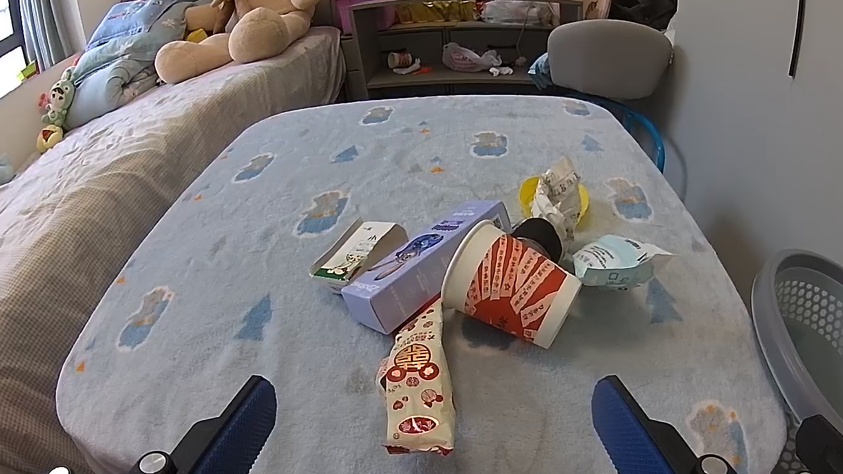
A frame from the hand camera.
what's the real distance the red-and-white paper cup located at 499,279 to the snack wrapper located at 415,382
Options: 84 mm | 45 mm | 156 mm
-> 84 mm
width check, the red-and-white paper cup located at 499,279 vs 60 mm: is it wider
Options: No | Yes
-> Yes
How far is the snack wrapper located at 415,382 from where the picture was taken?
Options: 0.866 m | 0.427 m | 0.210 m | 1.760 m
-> 0.210 m
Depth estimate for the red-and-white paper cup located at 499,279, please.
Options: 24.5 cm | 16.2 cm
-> 24.5 cm
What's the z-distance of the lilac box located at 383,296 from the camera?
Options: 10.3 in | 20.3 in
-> 10.3 in
